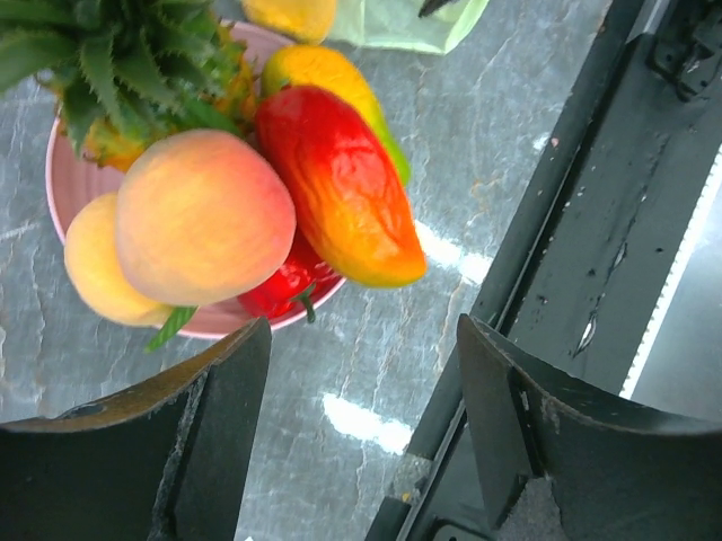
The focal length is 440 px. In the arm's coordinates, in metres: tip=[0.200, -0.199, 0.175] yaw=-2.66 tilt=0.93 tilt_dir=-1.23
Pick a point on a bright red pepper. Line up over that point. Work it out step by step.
Bright red pepper: at (305, 271)
Going straight down, the gripper lands at: (323, 306)
Error right in the picture ≈ -0.016 m
Error up in the picture ≈ 0.022 m
Picture right, in the arm's axes = (cos(yaw), sin(yaw)) = (cos(-2.66), sin(-2.66)) = (-0.886, -0.463)
Picture up, in the arm's axes = (-sin(yaw), cos(yaw)) = (0.463, -0.886)
Move = error right · picture right + error up · picture up = -0.016 · (-0.886, -0.463) + 0.022 · (0.463, -0.886) = (0.024, -0.012) m
Goal = tip + move = (0.200, -0.199) + (0.024, -0.012) = (0.224, -0.211) m
Length of the move = √(0.024² + (-0.012)²) = 0.027 m
Lined up already (within 0.02 m)? 0.027 ≥ 0.02, so no
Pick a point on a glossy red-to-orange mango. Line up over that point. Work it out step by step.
Glossy red-to-orange mango: at (354, 216)
Going straight down, the gripper lands at: (323, 306)
Error right in the picture ≈ 0.006 m
Error up in the picture ≈ 0.046 m
Picture right, in the arm's axes = (cos(yaw), sin(yaw)) = (cos(-2.66), sin(-2.66)) = (-0.886, -0.463)
Picture up, in the arm's axes = (-sin(yaw), cos(yaw)) = (0.463, -0.886)
Move = error right · picture right + error up · picture up = 0.006 · (-0.886, -0.463) + 0.046 · (0.463, -0.886) = (0.016, -0.044) m
Goal = tip + move = (0.200, -0.199) + (0.016, -0.044) = (0.216, -0.243) m
Length of the move = √(0.016² + (-0.044)²) = 0.047 m
Lined up already (within 0.02 m)? 0.047 ≥ 0.02, so no
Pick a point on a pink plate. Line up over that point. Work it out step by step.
Pink plate: at (73, 180)
Going straight down, the gripper lands at: (323, 306)
Error right in the picture ≈ -0.154 m
Error up in the picture ≈ 0.078 m
Picture right, in the arm's axes = (cos(yaw), sin(yaw)) = (cos(-2.66), sin(-2.66)) = (-0.886, -0.463)
Picture up, in the arm's axes = (-sin(yaw), cos(yaw)) = (0.463, -0.886)
Move = error right · picture right + error up · picture up = -0.154 · (-0.886, -0.463) + 0.078 · (0.463, -0.886) = (0.173, 0.002) m
Goal = tip + move = (0.200, -0.199) + (0.173, 0.002) = (0.373, -0.197) m
Length of the move = √(0.173² + 0.002²) = 0.173 m
Lined up already (within 0.02 m)? 0.173 ≥ 0.02, so no
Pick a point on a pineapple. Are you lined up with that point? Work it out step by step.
Pineapple: at (139, 72)
Going straight down, the gripper lands at: (323, 306)
Error right in the picture ≈ -0.071 m
Error up in the picture ≈ 0.081 m
Picture right, in the arm's axes = (cos(yaw), sin(yaw)) = (cos(-2.66), sin(-2.66)) = (-0.886, -0.463)
Picture up, in the arm's axes = (-sin(yaw), cos(yaw)) = (0.463, -0.886)
Move = error right · picture right + error up · picture up = -0.071 · (-0.886, -0.463) + 0.081 · (0.463, -0.886) = (0.100, -0.039) m
Goal = tip + move = (0.200, -0.199) + (0.100, -0.039) = (0.300, -0.238) m
Length of the move = √(0.100² + (-0.039)²) = 0.107 m
Lined up (within 0.02 m)? 0.107 ≥ 0.02, so no
